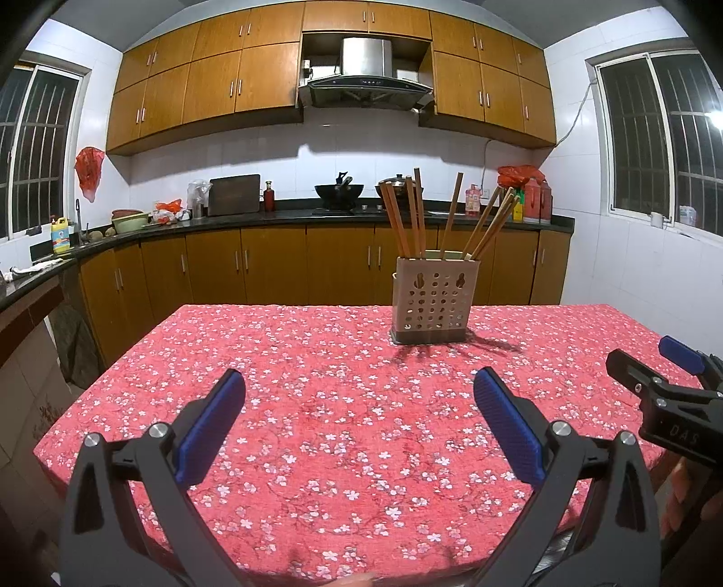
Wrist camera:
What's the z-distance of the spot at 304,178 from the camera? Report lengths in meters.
Roughly 1.894 meters
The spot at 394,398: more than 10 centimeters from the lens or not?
Yes
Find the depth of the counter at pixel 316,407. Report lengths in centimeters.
Roughly 29.9 centimeters
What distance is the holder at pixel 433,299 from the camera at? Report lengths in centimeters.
Roughly 42.4 centimeters
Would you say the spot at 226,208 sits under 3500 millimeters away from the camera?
Yes
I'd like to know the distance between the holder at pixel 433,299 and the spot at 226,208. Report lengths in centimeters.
Roughly 190.3 centimeters
